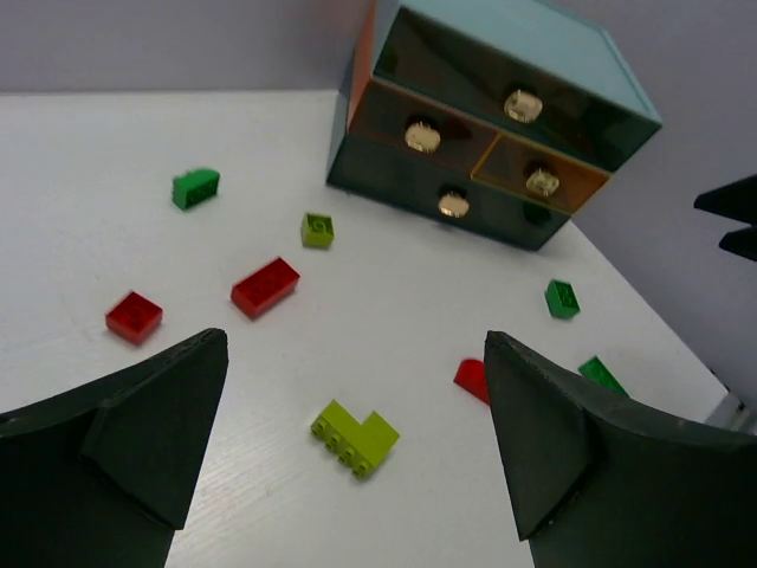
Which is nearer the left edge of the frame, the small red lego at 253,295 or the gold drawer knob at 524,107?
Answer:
the small red lego
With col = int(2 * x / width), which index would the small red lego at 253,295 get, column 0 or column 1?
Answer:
column 0
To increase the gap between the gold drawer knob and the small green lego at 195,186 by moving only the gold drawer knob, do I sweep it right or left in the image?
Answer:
right
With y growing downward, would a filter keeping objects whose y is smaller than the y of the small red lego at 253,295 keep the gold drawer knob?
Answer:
yes
